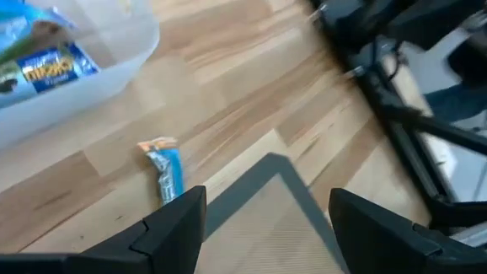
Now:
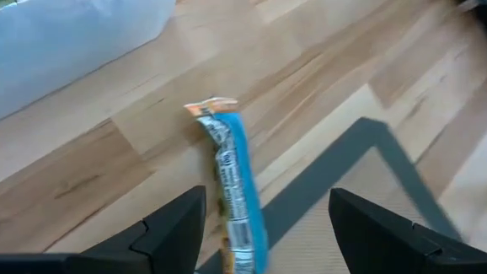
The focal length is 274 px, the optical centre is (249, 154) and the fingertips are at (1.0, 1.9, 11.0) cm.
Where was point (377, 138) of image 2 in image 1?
[280, 168]
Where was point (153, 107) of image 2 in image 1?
[114, 143]
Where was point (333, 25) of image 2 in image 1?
[251, 86]
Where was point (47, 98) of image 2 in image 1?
[34, 135]
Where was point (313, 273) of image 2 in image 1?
[228, 266]
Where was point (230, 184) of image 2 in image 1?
[168, 199]
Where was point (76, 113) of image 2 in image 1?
[55, 146]
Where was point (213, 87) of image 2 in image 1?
[160, 129]
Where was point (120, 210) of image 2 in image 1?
[86, 217]
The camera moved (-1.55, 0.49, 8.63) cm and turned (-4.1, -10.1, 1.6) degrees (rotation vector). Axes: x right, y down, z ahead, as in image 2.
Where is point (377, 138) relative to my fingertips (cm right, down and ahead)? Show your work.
Same point in image 1: (280, 168)
Lens distortion: small
Without the rotation = (280, 168) rotated by (4.1, 10.1, -1.6) degrees = (331, 147)
Disparity in x = 331 - 377 = -46 px
Pixels from centre = 331 - 249 = 82 px
Depth = (focal length · move right - pixels from centre · move ahead) / disparity = (274 · (-1.55) - 82 · 8.63) / (-46) = (-424.7 - 707.66) / (-46) = -1132.36 / (-46) = 24.6 cm
Right of the camera = (x - centre x) · depth / focal length = (377 - 249) · 24.6 / 274 = 11.5 cm
Down from the camera = (y - centre y) · depth / focal length = (138 - 154) · 24.6 / 274 = -1.4 cm
Offset = (right, down, depth) - fingertips = (11.5, -1.4, 24.6) - (1.0, 1.9, 11.0) = (10.5, -3.3, 13.6) cm
Between the fingers? no
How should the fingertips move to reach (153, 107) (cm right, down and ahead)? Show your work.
Same point in image 1: (114, 143)
Lens distortion: small
Without the rotation = (114, 143) rotated by (4.1, 10.1, -1.6) degrees = (169, 128)
Disparity in y = 128 - 107 = 21 px
Pixels from centre = 128 - 154 = -26 px
Depth = (focal length · move down - pixels from centre · move ahead) / disparity = (274 · 0.49 - (-26) · 8.63) / 21 = (134.26 - (-224.38)) / 21 = 358.64 / 21 = 17.1 cm
Right of the camera = (x - centre x) · depth / focal length = (153 - 249) · 17.1 / 274 = -6.0 cm
Down from the camera = (y - centre y) · depth / focal length = (107 - 154) · 17.1 / 274 = -2.9 cm
Offset = (right, down, depth) - fingertips = (-6.0, -2.9, 17.1) - (1.0, 1.9, 11.0) = (-7.0, -4.8, 6.1) cm
Between the fingers? no
